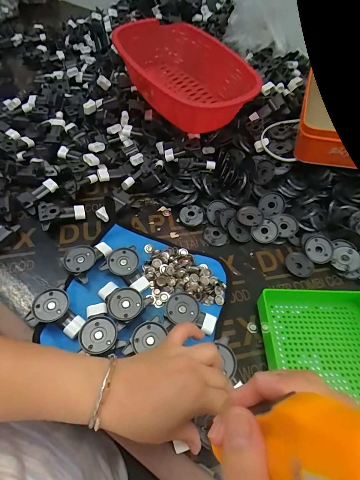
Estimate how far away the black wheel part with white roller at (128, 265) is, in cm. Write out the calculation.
Edges: (106, 258), (149, 284)
Physical size ≈ 7.1 cm
Apparent size = √((149 - 106)² + (284 - 258)²) = 50 px
Focal length ≈ 280 px
Distance from the camera = focal length × physical size / apparent size = 280 × 7.1 / 50 = 39.8 cm
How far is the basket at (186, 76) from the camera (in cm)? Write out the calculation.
Edges: (123, 24), (229, 123)
Physical size ≈ 27.2 cm
Apparent size = √((229 - 123)² + (123 - 24)²) = 145 px
Distance from the camera = focal length × physical size / apparent size = 280 × 27.2 / 145 = 52.5 cm
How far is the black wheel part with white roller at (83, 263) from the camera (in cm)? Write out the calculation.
Edges: (103, 242), (75, 275)
Physical size ≈ 6.3 cm
Apparent size = √((103 - 75)² + (275 - 242)²) = 43 px
Distance from the camera = focal length × physical size / apparent size = 280 × 6.3 / 43 = 41.0 cm
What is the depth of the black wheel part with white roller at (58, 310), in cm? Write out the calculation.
Edges: (35, 298), (84, 323)
Physical size ≈ 6.9 cm
Apparent size = √((84 - 35)² + (323 - 298)²) = 55 px
Distance from the camera = focal length × physical size / apparent size = 280 × 6.9 / 55 = 35.1 cm
